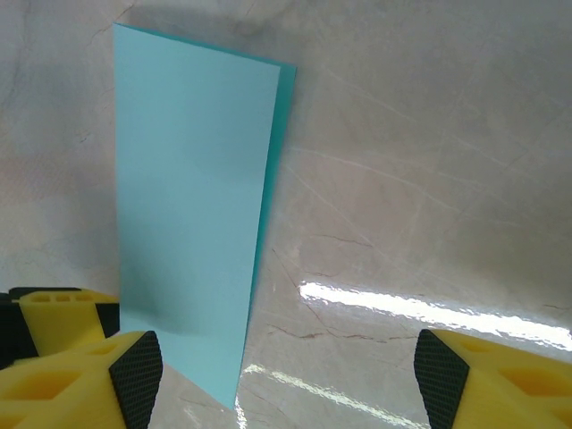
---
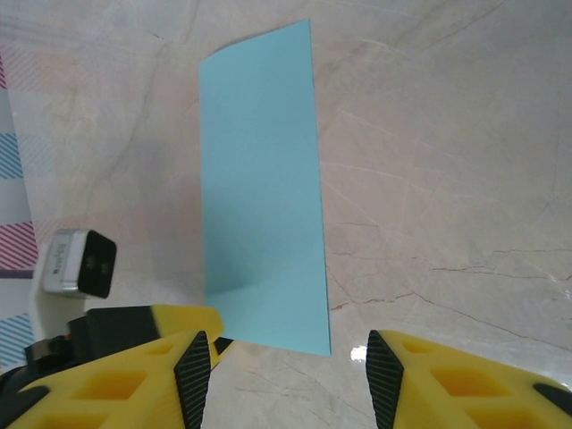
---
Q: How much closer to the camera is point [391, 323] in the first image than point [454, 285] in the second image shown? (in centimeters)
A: 2.5
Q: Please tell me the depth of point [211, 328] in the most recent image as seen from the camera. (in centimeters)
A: 19.8
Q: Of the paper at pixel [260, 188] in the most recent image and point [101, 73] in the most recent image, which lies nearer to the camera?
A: paper at pixel [260, 188] in the most recent image
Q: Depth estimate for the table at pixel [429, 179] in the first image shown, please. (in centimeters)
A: 10.7
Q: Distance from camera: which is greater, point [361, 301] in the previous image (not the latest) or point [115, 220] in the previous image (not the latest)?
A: point [115, 220] in the previous image (not the latest)
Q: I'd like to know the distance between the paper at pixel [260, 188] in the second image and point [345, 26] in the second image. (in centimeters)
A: 10.4
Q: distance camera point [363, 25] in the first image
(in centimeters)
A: 10.5
